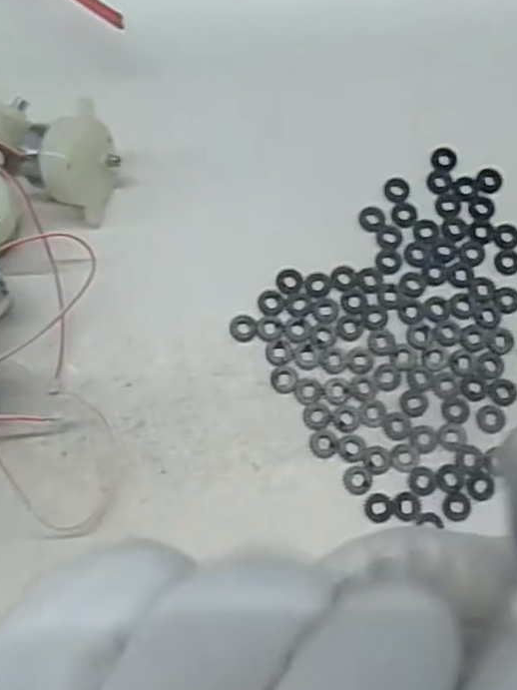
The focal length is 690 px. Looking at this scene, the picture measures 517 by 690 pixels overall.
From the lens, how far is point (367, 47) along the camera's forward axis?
0.30 meters

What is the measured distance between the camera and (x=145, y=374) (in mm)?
264

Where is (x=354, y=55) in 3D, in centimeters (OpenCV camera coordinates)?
(4.1, -12.2, 29.8)

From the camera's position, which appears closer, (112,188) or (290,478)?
(290,478)

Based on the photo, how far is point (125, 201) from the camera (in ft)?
0.92

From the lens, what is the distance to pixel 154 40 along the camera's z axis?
0.30 meters

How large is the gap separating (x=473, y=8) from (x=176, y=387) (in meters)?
0.21

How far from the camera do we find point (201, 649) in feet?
0.34

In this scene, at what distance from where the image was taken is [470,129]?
0.29 metres

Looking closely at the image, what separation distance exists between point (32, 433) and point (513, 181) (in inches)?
8.44

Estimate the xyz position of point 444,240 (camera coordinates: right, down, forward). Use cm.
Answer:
(7.4, -4.2, 27.7)

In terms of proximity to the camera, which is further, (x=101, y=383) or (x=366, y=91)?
(x=366, y=91)

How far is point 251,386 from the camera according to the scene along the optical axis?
263mm

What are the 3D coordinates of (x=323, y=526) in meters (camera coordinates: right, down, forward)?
(0.024, 0.066, 0.246)

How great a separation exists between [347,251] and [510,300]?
66 millimetres

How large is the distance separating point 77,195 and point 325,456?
136mm

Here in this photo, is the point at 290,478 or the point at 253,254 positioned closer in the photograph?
the point at 290,478

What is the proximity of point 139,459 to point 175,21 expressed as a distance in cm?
18.7

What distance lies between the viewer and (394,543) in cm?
16.2

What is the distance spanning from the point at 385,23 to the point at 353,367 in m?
0.15

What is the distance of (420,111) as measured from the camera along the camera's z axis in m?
0.29
